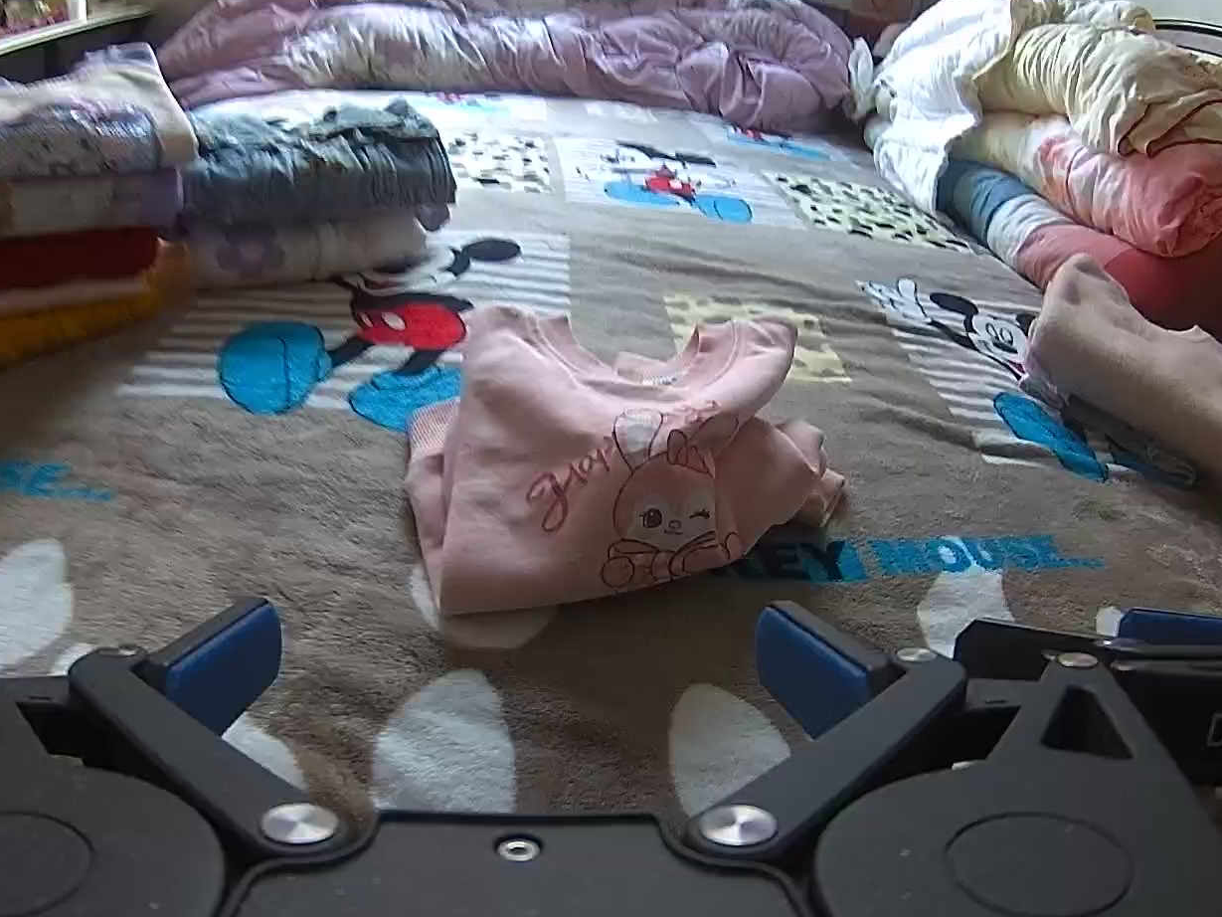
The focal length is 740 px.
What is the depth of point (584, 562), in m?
0.311
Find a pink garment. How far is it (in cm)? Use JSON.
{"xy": [568, 479], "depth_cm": 32.3}
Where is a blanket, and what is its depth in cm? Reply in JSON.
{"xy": [756, 58], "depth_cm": 141.4}
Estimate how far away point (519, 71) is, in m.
1.407
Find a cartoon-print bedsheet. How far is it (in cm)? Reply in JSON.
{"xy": [193, 461], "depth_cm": 38.5}
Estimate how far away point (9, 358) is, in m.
0.447
